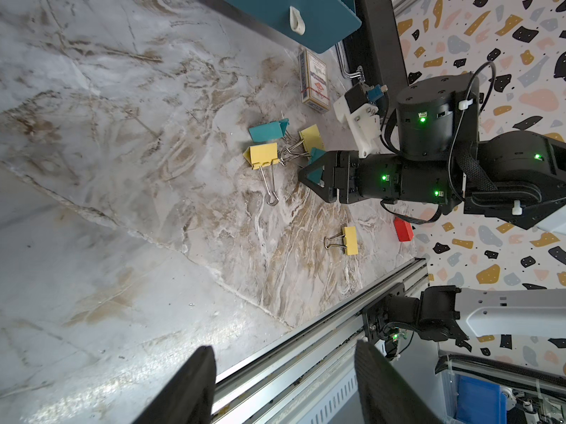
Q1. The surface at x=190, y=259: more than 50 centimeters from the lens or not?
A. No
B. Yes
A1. A

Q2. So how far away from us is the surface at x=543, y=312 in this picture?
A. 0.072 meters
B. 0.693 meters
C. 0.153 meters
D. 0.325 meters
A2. D

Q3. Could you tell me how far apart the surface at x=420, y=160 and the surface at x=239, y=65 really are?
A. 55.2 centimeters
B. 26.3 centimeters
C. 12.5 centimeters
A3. B

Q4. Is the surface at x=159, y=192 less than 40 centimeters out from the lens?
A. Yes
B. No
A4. A

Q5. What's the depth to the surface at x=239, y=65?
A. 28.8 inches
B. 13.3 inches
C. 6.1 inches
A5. B

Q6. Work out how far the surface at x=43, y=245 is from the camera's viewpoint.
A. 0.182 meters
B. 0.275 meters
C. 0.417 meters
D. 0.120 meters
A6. A

